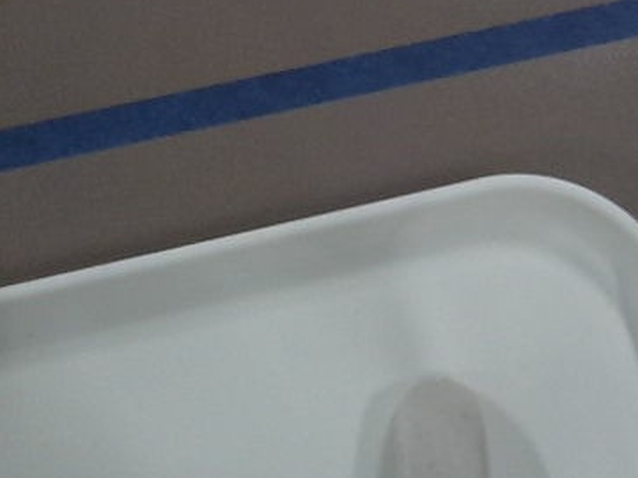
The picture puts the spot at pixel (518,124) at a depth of 7.2 inches.
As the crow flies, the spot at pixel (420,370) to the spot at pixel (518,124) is 2.3 inches.
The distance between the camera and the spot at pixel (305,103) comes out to 7.4 inches.
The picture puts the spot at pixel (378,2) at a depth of 7.6 inches.
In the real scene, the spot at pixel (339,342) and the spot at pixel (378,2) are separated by 3.2 inches, point to point.
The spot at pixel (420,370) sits 6.8 inches from the camera.
